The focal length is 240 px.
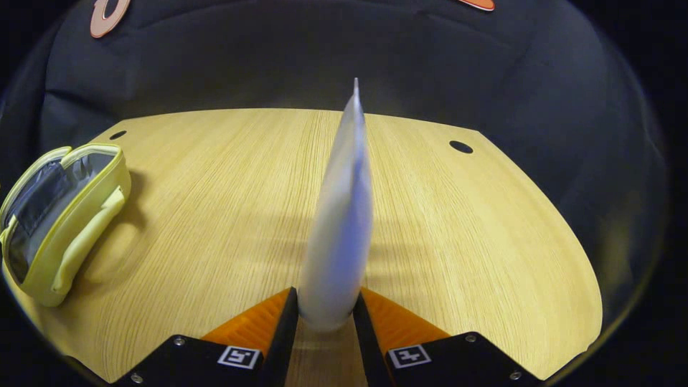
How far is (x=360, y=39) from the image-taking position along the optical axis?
36.2 centimetres

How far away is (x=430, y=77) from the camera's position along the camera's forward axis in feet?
1.41

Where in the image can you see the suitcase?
(57, 218)

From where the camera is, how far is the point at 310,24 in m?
0.33

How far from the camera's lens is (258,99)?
0.47 metres

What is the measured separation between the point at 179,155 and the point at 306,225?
0.28 meters

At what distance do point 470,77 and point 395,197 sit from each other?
1.347 ft

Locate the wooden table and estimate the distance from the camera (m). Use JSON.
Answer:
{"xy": [470, 244], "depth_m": 0.233}

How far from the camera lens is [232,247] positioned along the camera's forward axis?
0.668 feet

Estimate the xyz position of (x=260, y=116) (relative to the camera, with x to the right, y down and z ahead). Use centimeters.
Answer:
(-18.2, -19.6, 46.4)

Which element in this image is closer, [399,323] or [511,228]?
[399,323]

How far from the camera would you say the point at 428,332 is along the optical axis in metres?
0.09

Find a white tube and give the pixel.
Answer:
[339, 222]

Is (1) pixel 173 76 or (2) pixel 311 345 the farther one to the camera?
(1) pixel 173 76

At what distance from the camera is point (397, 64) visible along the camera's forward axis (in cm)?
40.7

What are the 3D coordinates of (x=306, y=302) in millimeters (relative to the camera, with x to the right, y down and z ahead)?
(-20, 69, 115)

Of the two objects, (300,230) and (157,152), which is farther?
(157,152)

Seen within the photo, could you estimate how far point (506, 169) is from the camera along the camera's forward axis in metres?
0.39

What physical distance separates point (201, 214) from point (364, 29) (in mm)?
463

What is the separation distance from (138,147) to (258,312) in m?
0.48
